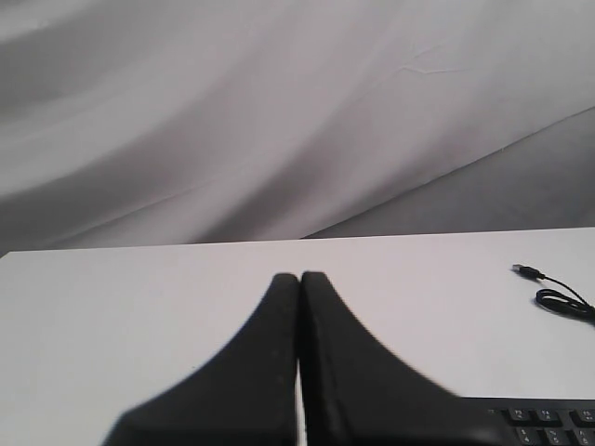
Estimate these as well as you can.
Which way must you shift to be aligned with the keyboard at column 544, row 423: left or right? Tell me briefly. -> I'd say right.
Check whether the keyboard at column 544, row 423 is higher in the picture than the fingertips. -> No.
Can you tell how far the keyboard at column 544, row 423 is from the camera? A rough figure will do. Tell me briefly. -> The camera is 0.25 m from the keyboard at column 544, row 423.
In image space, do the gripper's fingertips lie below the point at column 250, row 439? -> No.
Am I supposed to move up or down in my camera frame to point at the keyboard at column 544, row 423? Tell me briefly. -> I'd say down.
